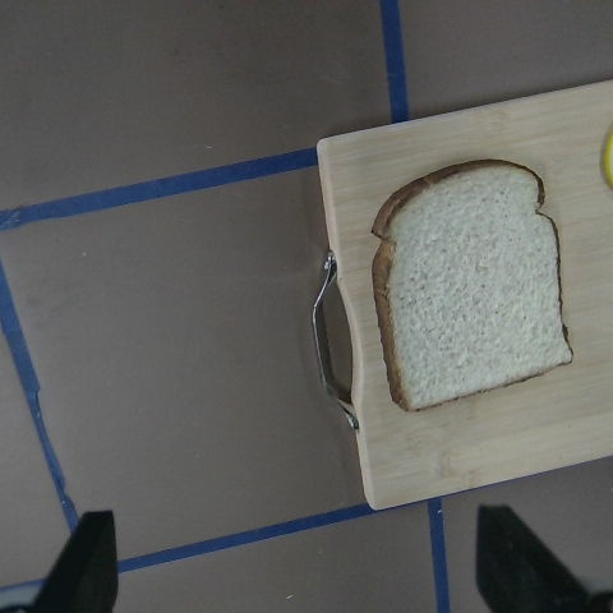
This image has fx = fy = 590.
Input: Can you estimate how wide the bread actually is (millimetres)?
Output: 106
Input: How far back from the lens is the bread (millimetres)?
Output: 332
